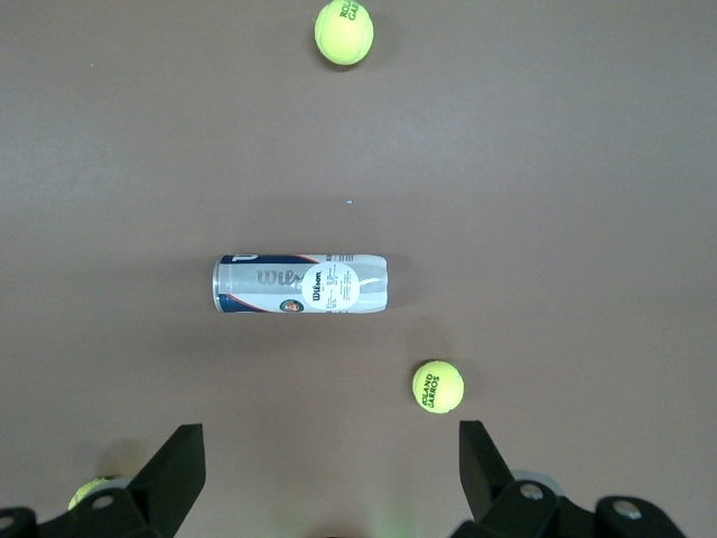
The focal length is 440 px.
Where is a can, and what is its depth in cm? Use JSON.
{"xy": [252, 283], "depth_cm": 52.2}
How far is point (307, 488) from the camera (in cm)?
65.3
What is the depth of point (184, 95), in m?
0.546
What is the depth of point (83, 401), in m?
0.624
